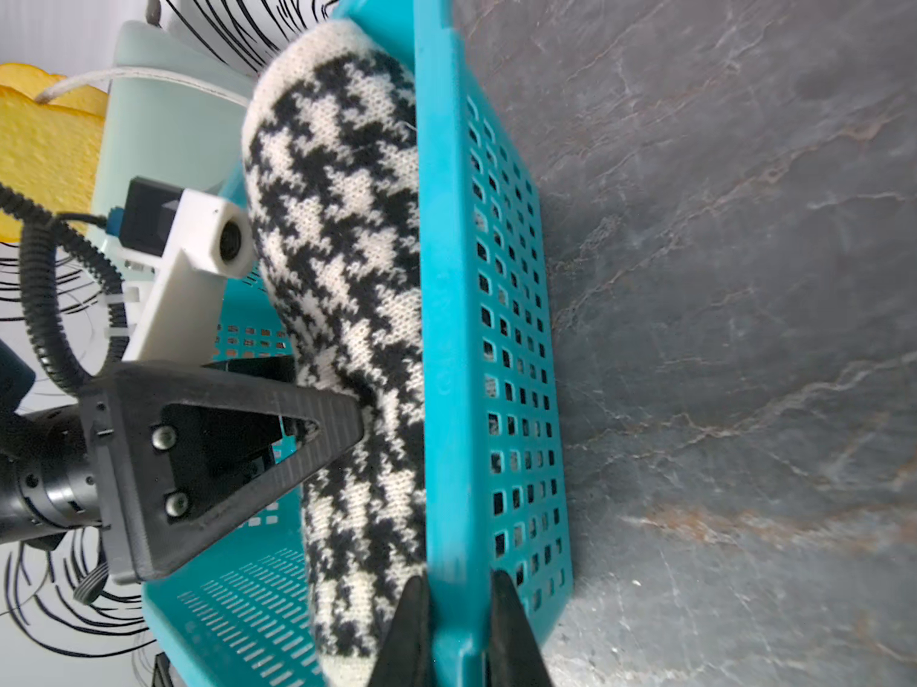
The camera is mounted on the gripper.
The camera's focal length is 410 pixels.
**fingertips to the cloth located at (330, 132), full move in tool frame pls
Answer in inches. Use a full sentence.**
Go 1.9 inches to the left, 3.6 inches up and 4.1 inches forward.

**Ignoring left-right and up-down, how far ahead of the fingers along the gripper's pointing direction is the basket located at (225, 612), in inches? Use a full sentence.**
The basket located at (225, 612) lies ahead of the gripper tips, along the gripper axis, by 2.4 inches.

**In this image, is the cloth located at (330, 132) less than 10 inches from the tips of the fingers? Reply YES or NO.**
YES

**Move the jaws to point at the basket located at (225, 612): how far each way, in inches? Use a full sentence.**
In the plane at right angles to the fingers, the tool must move to align with the basket located at (225, 612) by 4.5 inches to the left and 3.9 inches down.

